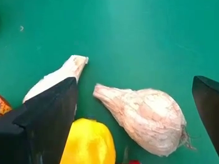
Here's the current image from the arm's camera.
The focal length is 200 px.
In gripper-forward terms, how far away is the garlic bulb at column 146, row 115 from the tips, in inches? Approx. 0.5 inches.
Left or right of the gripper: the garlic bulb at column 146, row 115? I'm going with right.
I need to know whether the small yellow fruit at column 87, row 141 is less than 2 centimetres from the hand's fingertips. no
